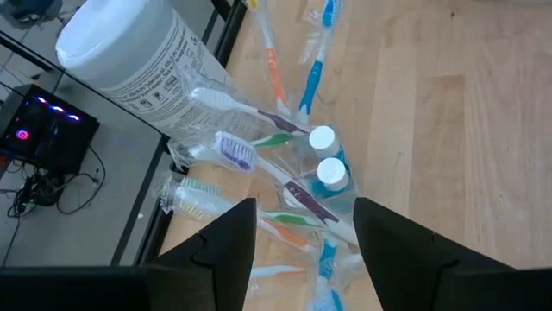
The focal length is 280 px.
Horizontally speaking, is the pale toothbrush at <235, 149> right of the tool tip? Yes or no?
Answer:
no
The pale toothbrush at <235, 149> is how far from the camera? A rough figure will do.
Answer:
181 millimetres
